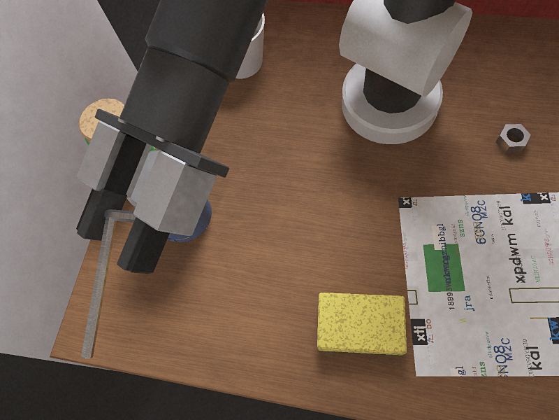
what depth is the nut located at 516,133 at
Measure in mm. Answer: 596 millimetres
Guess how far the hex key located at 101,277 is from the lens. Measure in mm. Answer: 264 millimetres
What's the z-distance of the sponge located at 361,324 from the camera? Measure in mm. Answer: 507 millimetres
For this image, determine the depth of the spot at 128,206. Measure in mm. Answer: 616 millimetres
